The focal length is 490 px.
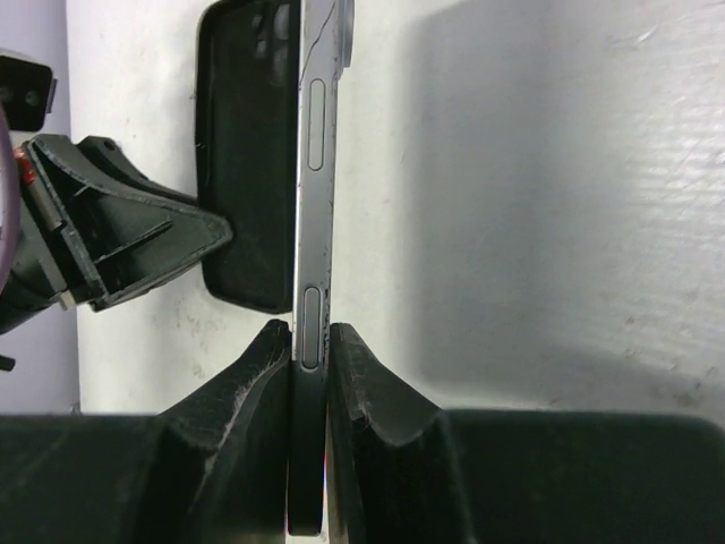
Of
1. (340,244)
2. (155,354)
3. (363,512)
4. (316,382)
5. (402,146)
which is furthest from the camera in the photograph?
(155,354)

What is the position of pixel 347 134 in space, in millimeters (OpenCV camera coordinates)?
(-7, -59, 210)

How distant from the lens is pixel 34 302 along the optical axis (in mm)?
287

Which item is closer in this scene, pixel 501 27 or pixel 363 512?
pixel 363 512

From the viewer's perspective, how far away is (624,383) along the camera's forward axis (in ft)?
0.436

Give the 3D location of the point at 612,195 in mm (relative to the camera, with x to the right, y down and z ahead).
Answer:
(64, -20, 133)

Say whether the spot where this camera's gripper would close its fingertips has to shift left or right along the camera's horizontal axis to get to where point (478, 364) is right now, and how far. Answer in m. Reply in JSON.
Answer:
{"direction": "right", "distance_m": 0.055}

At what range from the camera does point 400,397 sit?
0.293ft

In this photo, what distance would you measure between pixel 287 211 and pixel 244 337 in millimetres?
96

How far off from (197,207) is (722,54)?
235 mm

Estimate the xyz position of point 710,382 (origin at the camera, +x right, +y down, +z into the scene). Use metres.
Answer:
(0.080, 0.025, 0.119)

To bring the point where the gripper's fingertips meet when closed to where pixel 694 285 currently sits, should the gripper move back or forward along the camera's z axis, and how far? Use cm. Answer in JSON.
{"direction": "back", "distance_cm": 2.8}

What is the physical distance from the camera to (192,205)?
0.866 feet

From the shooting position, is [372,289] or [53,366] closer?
[372,289]

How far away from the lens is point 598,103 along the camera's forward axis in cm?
13.4

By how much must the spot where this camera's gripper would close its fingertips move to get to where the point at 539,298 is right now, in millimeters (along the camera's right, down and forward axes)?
(68, -10, 1)

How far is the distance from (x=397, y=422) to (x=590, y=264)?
8.8cm

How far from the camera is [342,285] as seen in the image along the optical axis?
21.8 cm

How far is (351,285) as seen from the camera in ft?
0.699

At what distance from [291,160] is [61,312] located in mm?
677

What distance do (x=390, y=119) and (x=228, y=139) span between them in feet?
0.383

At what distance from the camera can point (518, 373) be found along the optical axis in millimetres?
156

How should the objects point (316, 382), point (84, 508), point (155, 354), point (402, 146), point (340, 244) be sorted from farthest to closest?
1. point (155, 354)
2. point (340, 244)
3. point (402, 146)
4. point (316, 382)
5. point (84, 508)

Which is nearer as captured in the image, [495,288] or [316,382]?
[316,382]

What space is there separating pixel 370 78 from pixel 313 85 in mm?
107

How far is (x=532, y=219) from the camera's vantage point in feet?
0.490

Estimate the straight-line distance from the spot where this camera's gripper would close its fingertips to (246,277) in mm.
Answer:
129
